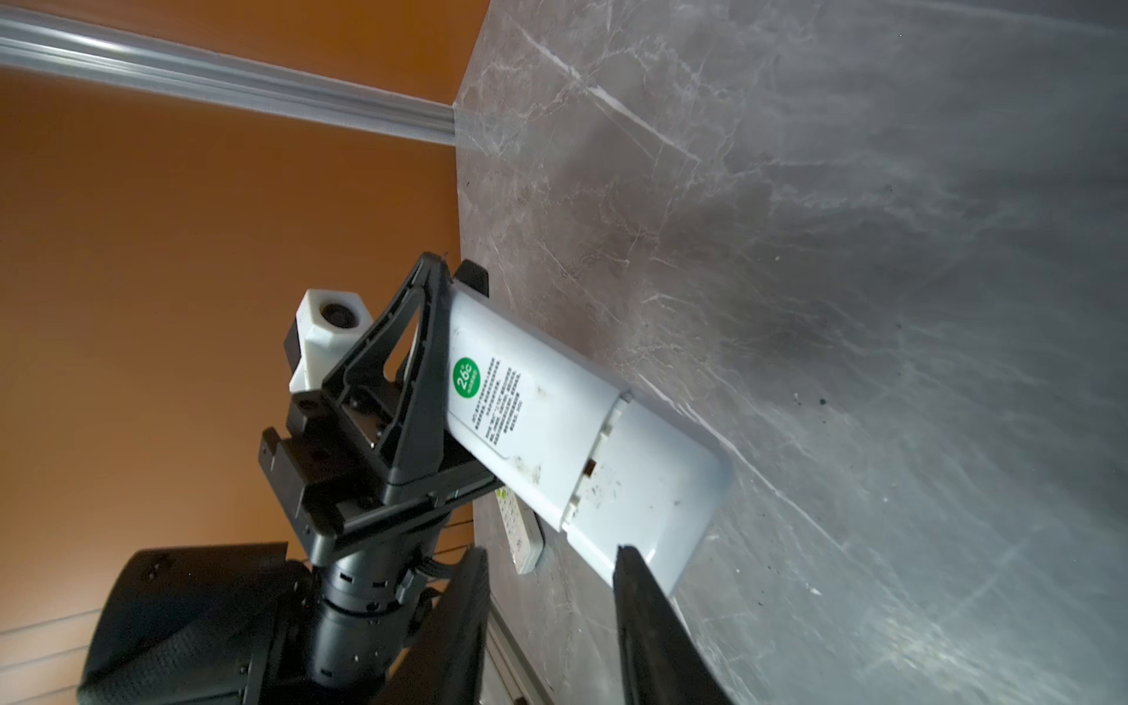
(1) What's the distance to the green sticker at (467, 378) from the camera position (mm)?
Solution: Approximately 155 millimeters.
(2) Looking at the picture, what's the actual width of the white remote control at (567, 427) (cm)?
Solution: 5.2 centimeters
